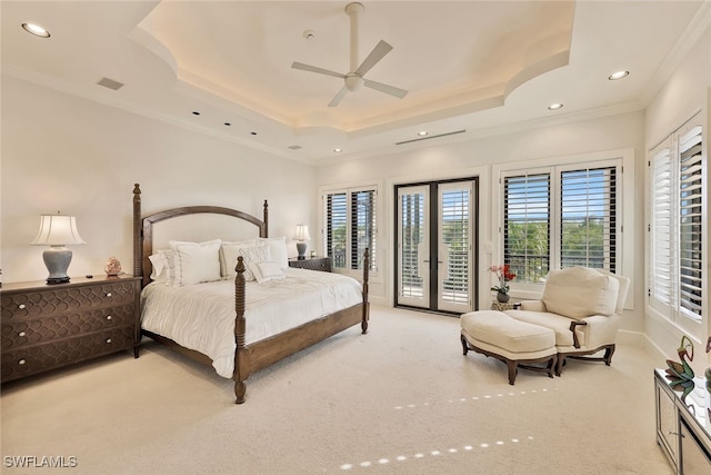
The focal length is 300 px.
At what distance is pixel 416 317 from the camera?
489 cm

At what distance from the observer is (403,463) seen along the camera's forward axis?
5.93 ft

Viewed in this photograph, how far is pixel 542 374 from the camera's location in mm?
2908

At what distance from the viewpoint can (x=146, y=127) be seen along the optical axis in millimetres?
3848

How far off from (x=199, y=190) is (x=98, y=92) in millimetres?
1543

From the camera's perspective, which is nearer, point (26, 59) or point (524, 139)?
point (26, 59)

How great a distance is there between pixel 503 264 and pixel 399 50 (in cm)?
323

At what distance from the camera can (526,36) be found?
285cm

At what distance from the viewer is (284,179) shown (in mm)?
5820

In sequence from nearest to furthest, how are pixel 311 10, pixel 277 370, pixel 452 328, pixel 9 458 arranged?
pixel 9 458 → pixel 311 10 → pixel 277 370 → pixel 452 328

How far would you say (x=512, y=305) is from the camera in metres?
3.90

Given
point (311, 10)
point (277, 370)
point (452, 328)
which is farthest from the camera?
point (452, 328)

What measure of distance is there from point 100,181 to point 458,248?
16.2ft

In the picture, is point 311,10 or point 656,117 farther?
point 656,117

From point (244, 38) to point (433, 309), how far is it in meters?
4.61

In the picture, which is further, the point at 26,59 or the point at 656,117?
the point at 656,117

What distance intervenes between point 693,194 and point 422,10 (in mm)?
2757

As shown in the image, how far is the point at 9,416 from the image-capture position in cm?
221

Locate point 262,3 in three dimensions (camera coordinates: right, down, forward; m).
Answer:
(-0.76, -1.91, 2.45)

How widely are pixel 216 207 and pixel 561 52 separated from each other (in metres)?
4.63

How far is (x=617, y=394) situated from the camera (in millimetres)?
2543

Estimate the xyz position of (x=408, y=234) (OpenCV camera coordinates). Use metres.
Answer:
(0.96, -0.06, 5.46)

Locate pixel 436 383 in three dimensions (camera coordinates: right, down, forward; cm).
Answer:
(74, 134, 275)
